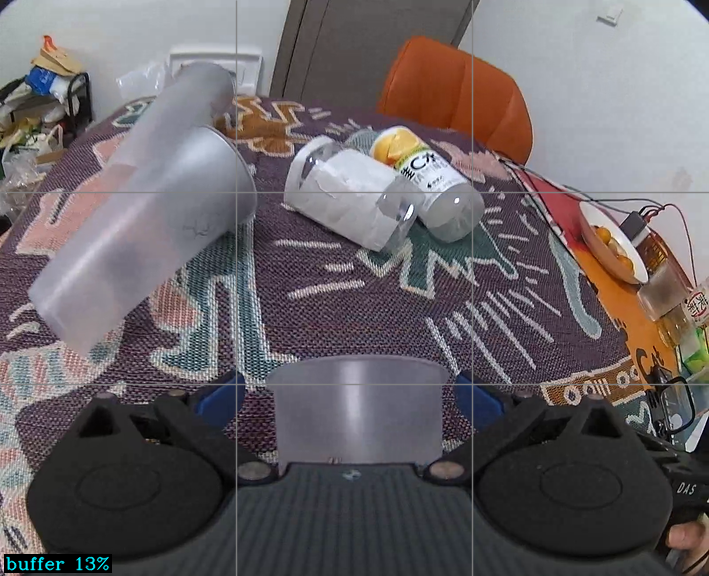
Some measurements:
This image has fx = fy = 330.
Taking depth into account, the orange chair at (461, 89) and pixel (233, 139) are sixty-six centimetres apart.
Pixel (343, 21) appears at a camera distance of one hundred thirteen centimetres.
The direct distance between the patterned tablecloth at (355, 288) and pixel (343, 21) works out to one hundred fifty-five centimetres.
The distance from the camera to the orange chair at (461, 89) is sixty-nine centimetres.
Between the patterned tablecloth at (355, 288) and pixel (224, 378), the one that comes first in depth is pixel (224, 378).
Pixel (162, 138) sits twenty-one centimetres from the camera.
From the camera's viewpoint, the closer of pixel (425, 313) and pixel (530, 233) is pixel (425, 313).
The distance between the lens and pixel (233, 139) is thirty-two centimetres.
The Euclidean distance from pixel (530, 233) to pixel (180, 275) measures forty-one centimetres.
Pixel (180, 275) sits twenty-one centimetres from the camera.
